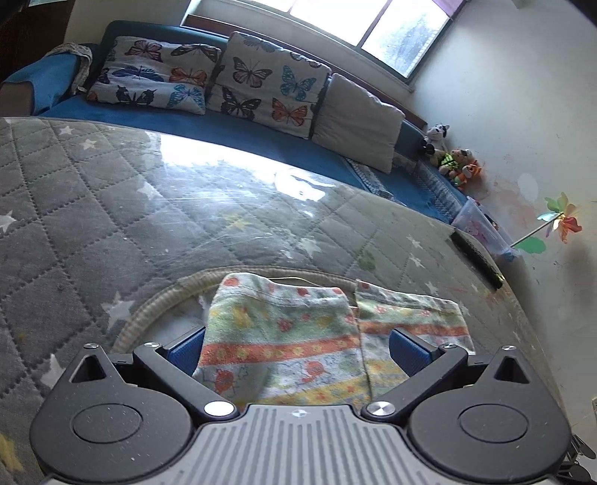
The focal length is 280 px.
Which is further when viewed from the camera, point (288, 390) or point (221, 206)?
point (221, 206)

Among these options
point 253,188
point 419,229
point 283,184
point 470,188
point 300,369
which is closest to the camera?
point 300,369

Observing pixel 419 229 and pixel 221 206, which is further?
pixel 419 229

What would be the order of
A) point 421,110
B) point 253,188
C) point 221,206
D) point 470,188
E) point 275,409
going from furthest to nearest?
point 421,110 > point 470,188 > point 253,188 > point 221,206 > point 275,409

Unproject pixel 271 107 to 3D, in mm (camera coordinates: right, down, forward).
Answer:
(-157, -823, 1303)

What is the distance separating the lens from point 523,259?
1.281 m

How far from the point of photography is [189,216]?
0.220 m

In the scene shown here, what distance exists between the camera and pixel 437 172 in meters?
1.756

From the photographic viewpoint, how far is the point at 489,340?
1.072 ft

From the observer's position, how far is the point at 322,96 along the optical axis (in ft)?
4.645

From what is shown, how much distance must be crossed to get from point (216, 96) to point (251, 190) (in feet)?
4.100

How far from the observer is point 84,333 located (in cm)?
11.9

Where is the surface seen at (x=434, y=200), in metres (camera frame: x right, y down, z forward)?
(0.927, -0.428, 1.730)

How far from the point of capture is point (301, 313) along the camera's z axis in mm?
208

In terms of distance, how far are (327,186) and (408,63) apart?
8.948ft

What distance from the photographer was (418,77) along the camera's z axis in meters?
2.130

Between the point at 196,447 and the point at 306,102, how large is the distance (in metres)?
1.614

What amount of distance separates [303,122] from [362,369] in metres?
1.505

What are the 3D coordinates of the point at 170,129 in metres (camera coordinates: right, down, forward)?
(-0.520, -0.530, 0.929)

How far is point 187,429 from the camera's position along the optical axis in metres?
0.049

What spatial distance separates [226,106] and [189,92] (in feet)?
0.710

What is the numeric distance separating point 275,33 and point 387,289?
2255 millimetres
